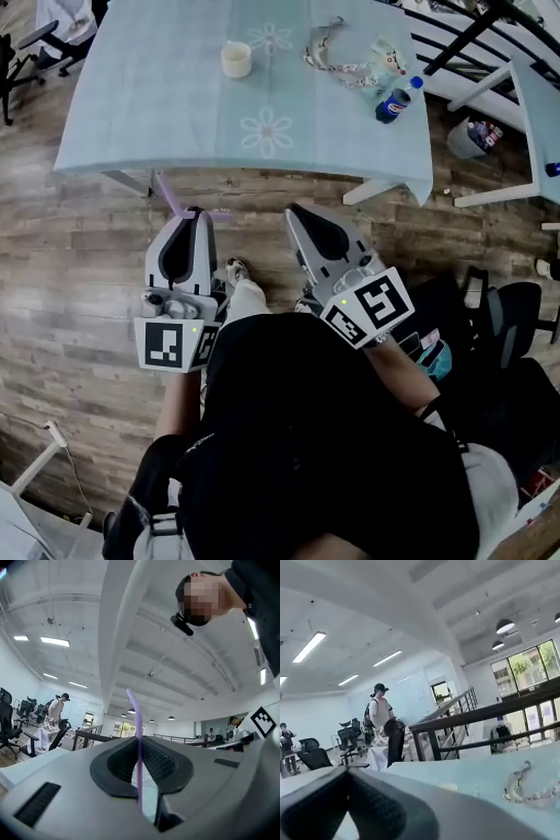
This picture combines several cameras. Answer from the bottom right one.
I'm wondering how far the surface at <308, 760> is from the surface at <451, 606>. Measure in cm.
564.6 cm
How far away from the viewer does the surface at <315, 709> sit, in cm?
508.9 cm
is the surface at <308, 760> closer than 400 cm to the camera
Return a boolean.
true
